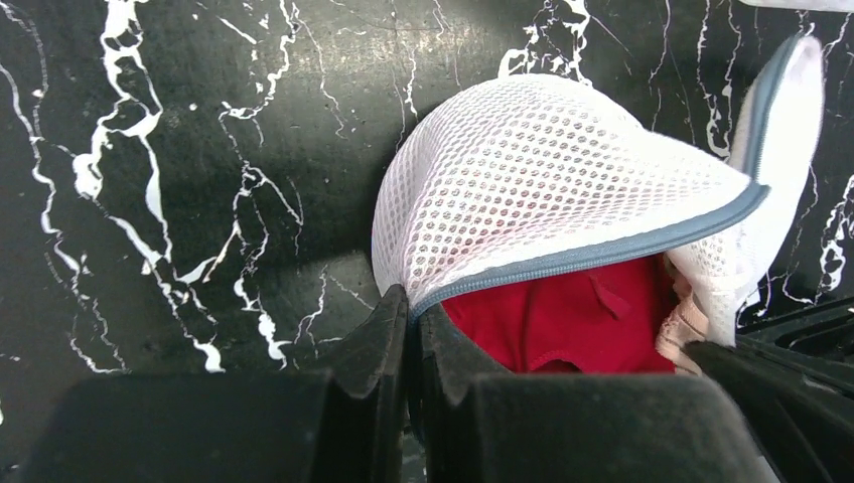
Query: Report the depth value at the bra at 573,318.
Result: 20.7 cm
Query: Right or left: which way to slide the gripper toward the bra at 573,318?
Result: Right
